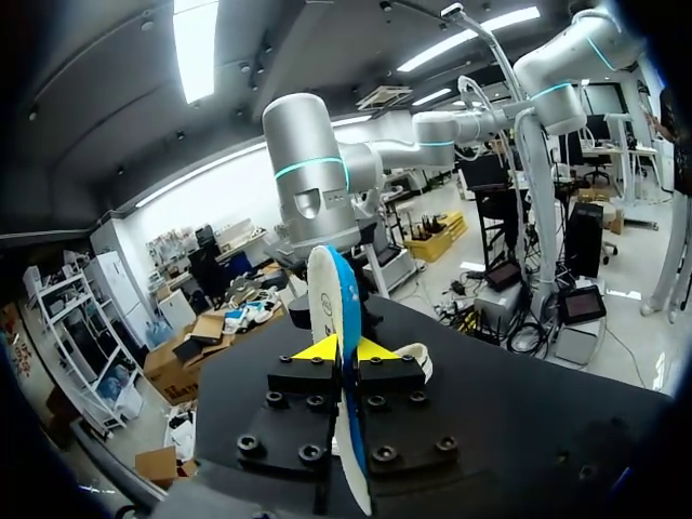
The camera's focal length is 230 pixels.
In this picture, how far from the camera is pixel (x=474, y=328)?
About 46.6 inches

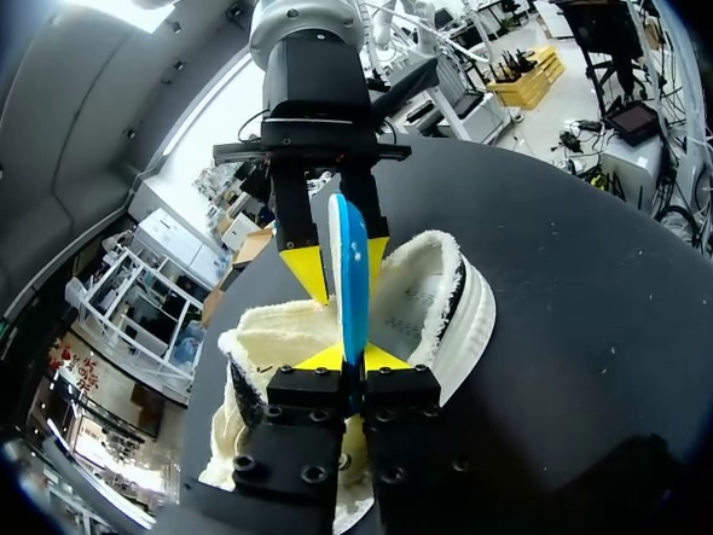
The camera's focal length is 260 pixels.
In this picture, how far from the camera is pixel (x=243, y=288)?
About 21.7 inches

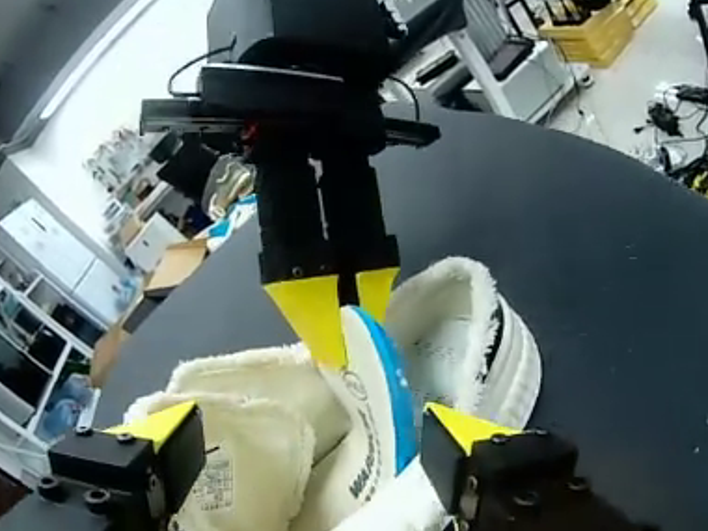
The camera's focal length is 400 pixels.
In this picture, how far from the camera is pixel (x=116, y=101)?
About 150.6 inches

